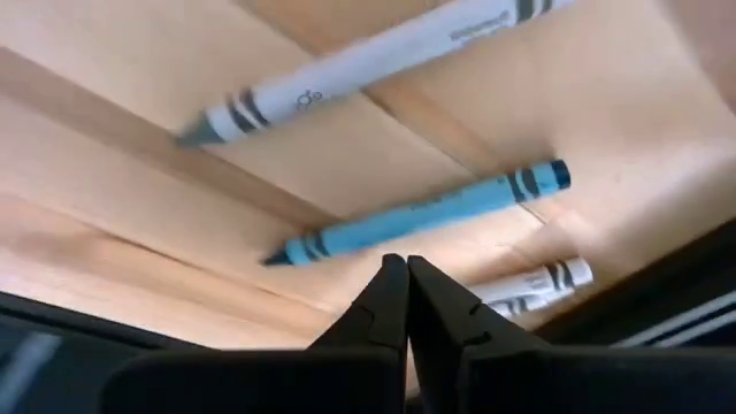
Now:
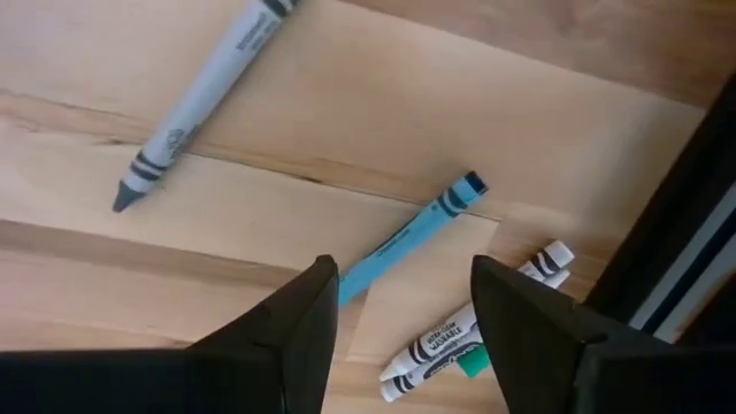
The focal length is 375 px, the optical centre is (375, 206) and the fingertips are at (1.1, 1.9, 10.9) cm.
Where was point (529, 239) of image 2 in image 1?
[555, 248]
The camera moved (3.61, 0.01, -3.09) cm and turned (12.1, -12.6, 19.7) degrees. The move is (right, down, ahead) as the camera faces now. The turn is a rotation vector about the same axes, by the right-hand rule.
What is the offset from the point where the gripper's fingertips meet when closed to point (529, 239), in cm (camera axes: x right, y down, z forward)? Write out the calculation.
In image 1: (555, 248)
Lens distortion: small
Corrected for the turn = (555, 248) rotated by (-12.1, 12.6, -19.7) degrees = (697, 250)
Parallax in x = 697 - 529 = 168 px
Pixels from centre = 697 - 375 = 322 px
Depth = (focal length * move right - pixels from centre * move ahead) / parallax = (375 * 3.61 - 322 * (-3.09)) / 168 = (1353.75 - (-994.98)) / 168 = 2348.73 / 168 = 14.0 cm
Right of the camera = (x - centre x) * depth / focal length = (529 - 375) * 14.0 / 375 = 5.7 cm
Down from the camera = (y - centre y) * depth / focal length = (239 - 206) * 14.0 / 375 = 1.2 cm
Offset = (right, down, depth) - fingertips = (5.7, 1.2, 14.0) - (1.1, 1.9, 10.9) = (4.6, -0.7, 3.1) cm
Between the fingers? no
